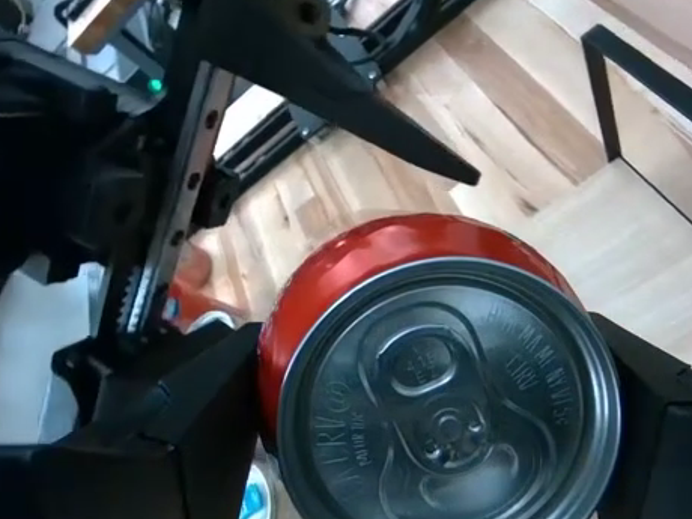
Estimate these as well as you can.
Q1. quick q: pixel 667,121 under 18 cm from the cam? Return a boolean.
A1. False

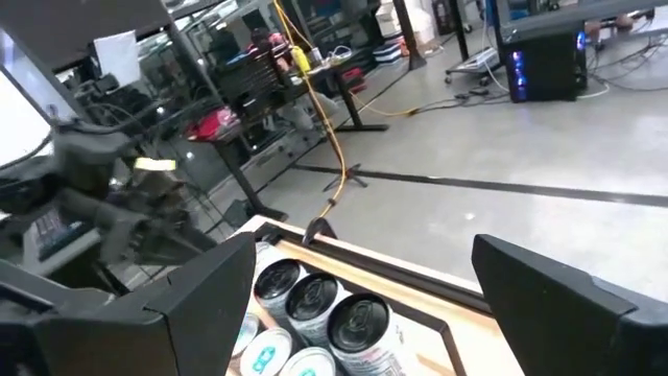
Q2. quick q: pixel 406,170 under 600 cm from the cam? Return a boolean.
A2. True

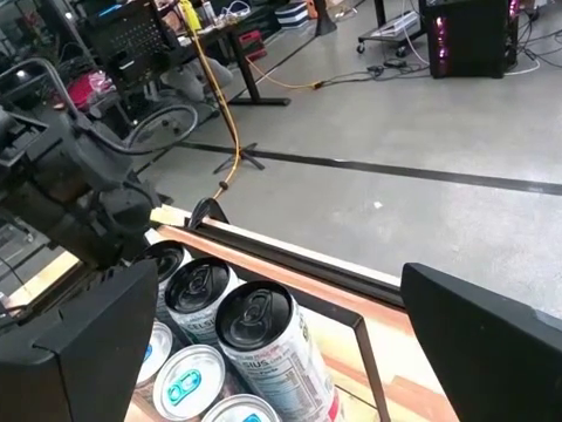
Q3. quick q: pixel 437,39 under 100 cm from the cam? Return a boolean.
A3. False

